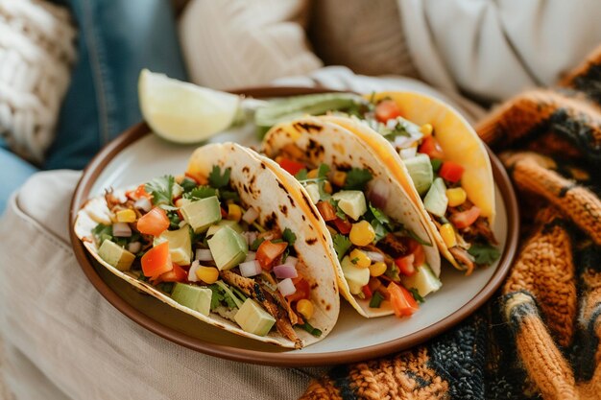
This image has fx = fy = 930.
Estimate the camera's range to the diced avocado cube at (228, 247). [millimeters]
454 mm from the camera.
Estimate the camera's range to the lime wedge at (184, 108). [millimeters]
560 mm from the camera.
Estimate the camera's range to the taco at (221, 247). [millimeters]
455 mm from the camera.
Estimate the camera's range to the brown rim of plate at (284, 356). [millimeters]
433 mm from the camera.
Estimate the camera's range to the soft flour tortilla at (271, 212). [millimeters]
468 mm from the camera.
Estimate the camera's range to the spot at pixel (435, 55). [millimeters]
662 mm from the camera.
